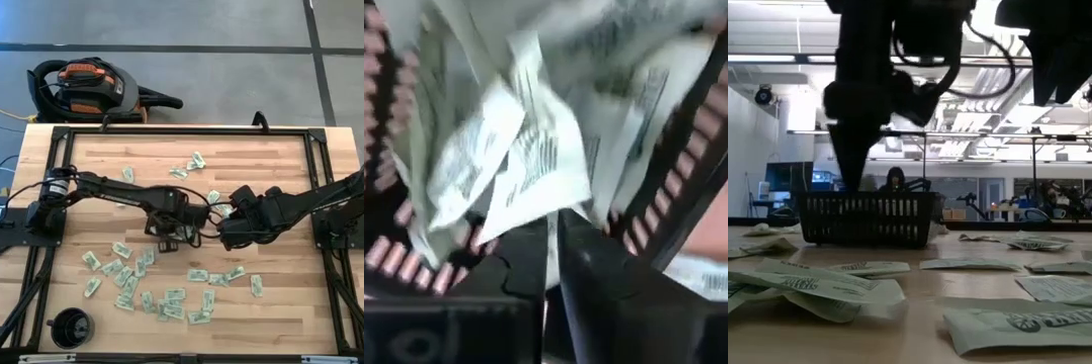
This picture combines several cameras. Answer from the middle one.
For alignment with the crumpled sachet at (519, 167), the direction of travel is left.
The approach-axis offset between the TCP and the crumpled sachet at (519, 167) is 0.014 m.
